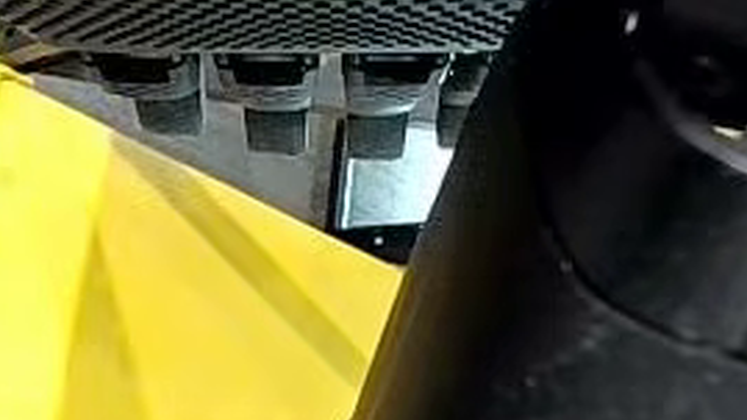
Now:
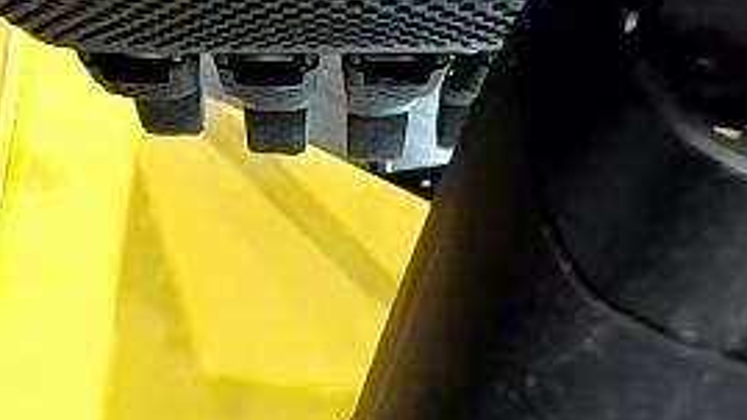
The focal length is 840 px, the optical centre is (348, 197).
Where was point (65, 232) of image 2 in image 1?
[18, 286]
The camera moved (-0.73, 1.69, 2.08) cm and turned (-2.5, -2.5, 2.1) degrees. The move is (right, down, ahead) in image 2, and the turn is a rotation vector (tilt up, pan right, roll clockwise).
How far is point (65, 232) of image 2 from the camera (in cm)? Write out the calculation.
Same point in image 1: (18, 286)
Lens distortion: small
Without the rotation = (18, 286) rotated by (2.5, 2.5, -2.1) degrees = (64, 259)
Parallax in y = 259 - 232 = 27 px
Pixels from centre = 259 - 197 = 62 px
Depth = (focal length · move down - pixels from centre · move ahead) / parallax = (840 · 1.69 - 62 · 2.08) / 27 = (1419.6 - 128.96) / 27 = 1290.64 / 27 = 47.8 cm
